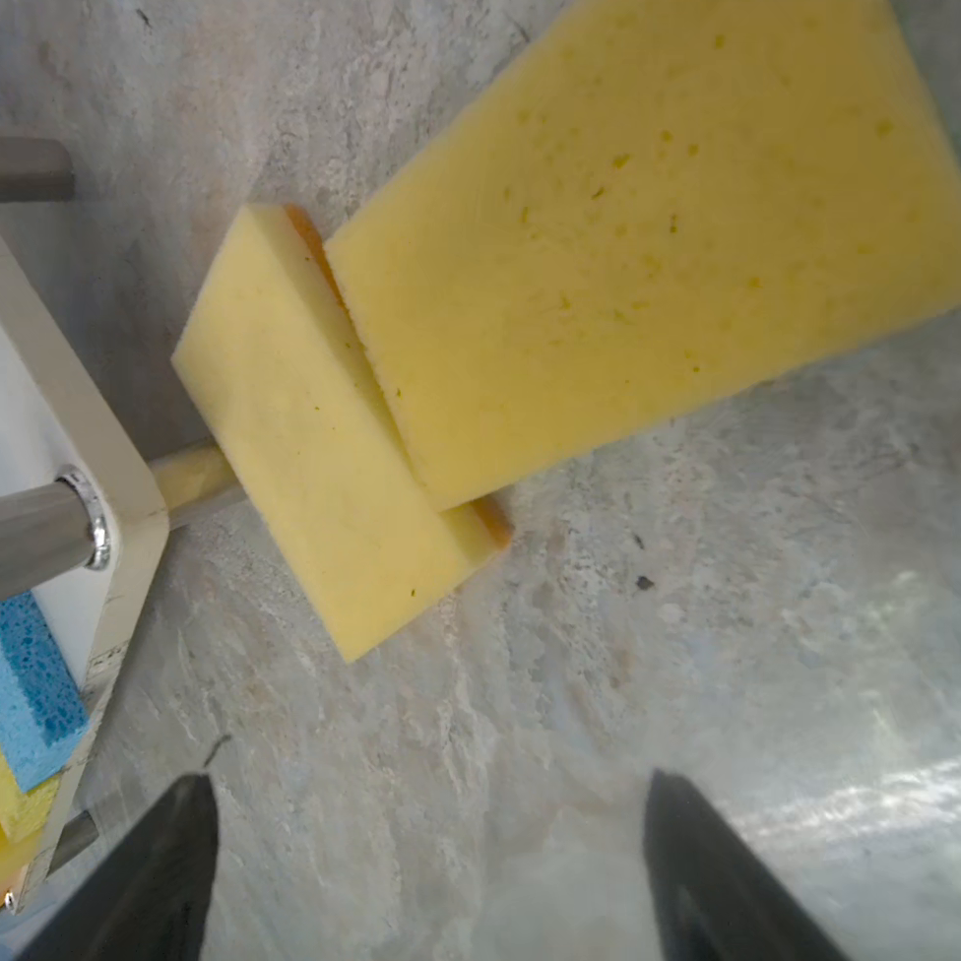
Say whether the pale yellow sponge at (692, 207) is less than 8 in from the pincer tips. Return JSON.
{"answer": true}
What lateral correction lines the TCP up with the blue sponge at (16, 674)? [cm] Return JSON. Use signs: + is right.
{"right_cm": -14.5}
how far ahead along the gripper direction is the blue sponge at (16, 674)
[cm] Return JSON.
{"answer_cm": 11.5}
